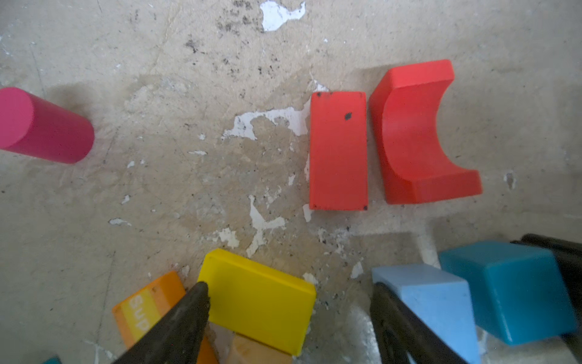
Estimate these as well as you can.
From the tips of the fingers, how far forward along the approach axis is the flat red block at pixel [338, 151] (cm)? 4.0
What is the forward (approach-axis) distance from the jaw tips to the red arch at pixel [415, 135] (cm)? 4.6
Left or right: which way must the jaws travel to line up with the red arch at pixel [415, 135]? right
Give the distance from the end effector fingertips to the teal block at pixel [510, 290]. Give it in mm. 91
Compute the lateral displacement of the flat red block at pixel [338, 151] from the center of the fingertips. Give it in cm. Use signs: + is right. +2.7
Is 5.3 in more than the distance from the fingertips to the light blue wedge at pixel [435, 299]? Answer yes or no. Yes.
